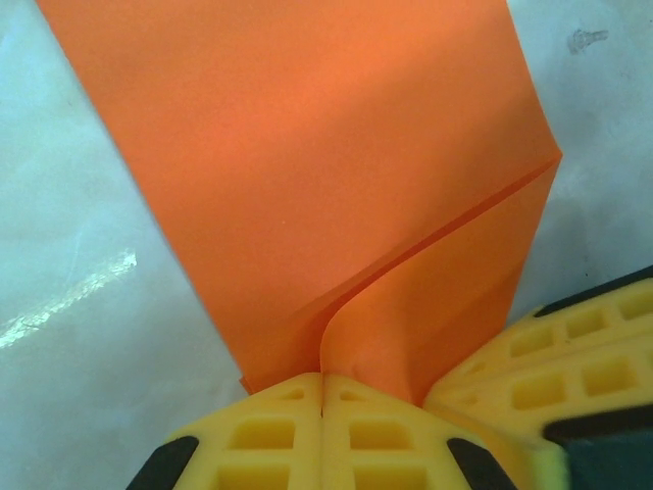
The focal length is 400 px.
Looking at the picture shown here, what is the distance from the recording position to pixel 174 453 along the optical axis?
0.06 m

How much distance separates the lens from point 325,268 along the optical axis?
0.09 meters

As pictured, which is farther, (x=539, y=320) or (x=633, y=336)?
(x=539, y=320)

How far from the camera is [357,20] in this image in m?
0.09

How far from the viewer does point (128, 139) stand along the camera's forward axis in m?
0.08

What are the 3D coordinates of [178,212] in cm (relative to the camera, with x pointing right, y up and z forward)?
(-2.9, 0.7, 8.2)

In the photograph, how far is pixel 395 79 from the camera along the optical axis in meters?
0.09

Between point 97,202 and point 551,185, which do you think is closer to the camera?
point 97,202

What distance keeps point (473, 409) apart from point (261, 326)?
4.7 cm

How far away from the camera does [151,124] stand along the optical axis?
0.08 m

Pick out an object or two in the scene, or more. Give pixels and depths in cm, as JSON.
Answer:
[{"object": "orange paper", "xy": [306, 174], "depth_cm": 8.9}]

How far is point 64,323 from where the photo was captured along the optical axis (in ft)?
0.26

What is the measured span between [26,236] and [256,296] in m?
0.04

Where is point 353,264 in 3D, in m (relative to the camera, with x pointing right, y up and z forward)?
(0.008, -0.004, 0.094)

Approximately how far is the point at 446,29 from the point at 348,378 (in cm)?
8.6

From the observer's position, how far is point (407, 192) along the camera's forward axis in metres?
0.10

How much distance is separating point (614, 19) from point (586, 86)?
20mm

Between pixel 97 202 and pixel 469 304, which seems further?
pixel 469 304
